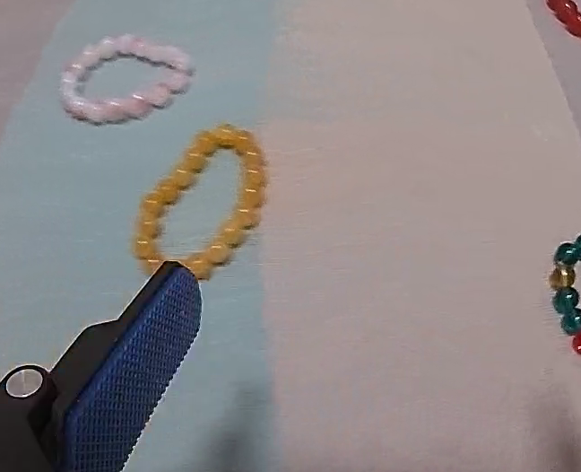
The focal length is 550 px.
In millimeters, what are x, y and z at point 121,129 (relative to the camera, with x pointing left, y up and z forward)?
(86, 49, 266)

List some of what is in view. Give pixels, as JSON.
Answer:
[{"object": "yellow bead bracelet", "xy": [203, 204]}, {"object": "pink-white bracelet", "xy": [126, 78]}]

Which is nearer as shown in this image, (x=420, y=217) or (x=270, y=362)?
(x=270, y=362)

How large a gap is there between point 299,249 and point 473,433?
9.8cm

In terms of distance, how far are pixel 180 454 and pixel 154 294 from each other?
11.1 cm

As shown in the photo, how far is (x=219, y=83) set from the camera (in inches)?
10.81

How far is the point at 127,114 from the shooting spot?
0.878 ft

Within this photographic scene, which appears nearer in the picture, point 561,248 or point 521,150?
point 561,248

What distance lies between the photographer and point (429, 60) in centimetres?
26.6

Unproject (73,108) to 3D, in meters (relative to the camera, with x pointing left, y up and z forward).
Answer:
(0.118, 0.061, 0.272)

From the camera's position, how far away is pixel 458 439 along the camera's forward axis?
179 millimetres

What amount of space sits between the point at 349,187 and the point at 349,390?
0.087 m

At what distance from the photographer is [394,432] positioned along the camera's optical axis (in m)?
0.184

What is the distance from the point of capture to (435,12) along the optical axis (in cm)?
28.5

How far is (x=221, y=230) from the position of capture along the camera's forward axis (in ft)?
0.750

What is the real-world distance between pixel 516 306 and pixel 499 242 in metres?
0.028

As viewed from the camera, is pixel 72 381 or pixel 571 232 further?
pixel 571 232

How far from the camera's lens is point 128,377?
91mm
